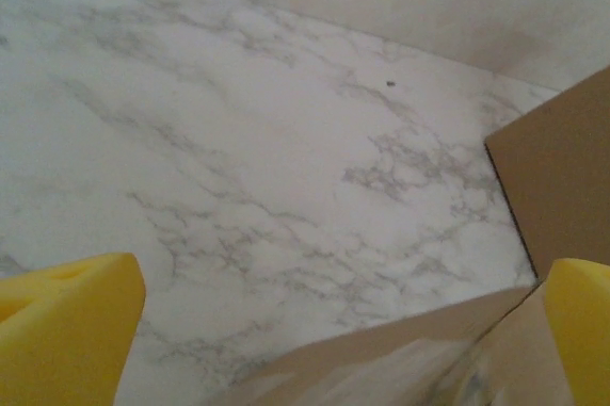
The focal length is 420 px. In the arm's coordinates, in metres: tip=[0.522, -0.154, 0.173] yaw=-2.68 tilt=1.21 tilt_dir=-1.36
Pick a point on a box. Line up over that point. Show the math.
Box: pixel (589, 165)
Where the gripper would land: (166, 363)
Error right in the picture ≈ 0.304 m
Error up in the picture ≈ 0.180 m
Picture right, in the arm's axes = (cos(yaw), sin(yaw)) = (cos(-2.68), sin(-2.68)) = (-0.895, -0.445)
Picture up, in the arm's axes = (-sin(yaw), cos(yaw)) = (0.445, -0.895)
Move = error right × picture right + error up × picture up = 0.304 × (-0.895, -0.445) + 0.180 × (0.445, -0.895) = (-0.192, -0.296) m
Goal = tip + move = (0.522, -0.154) + (-0.192, -0.296) = (0.330, -0.450) m
Length of the move = √((-0.192)² + (-0.296)²) = 0.353 m
Lined up to begin with (within 0.02 m)? 0.353 ≥ 0.02, so no
